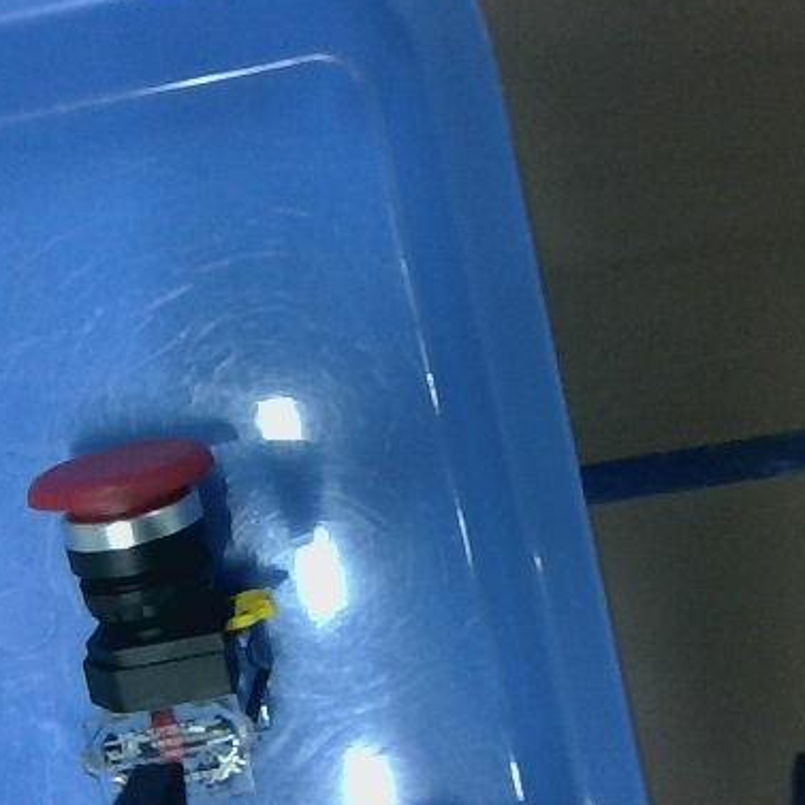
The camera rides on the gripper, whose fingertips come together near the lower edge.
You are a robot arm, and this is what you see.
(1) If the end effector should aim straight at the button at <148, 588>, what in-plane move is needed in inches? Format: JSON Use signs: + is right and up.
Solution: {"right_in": -2.6, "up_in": 0.7}
